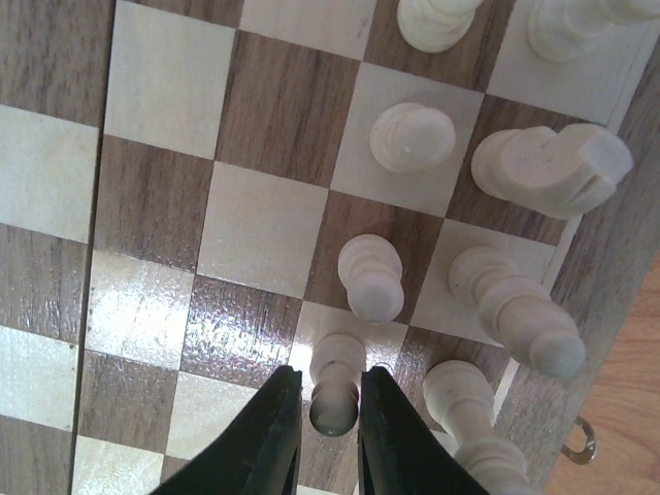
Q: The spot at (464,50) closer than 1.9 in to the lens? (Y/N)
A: N
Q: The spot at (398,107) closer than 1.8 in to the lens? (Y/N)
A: N
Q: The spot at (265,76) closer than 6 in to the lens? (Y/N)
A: Y
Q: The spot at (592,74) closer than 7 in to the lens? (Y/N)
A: Y
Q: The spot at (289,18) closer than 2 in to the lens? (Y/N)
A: N
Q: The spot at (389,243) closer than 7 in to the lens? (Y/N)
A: Y
